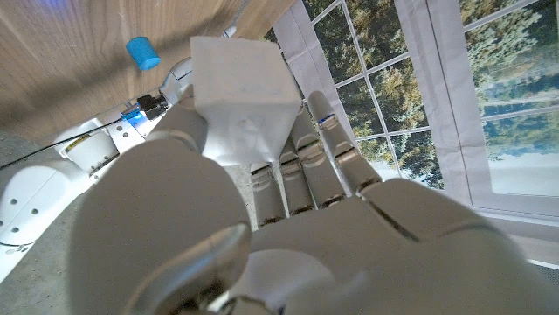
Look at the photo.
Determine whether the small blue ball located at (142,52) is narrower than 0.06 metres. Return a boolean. true
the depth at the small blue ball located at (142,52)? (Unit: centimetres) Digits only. 33.6
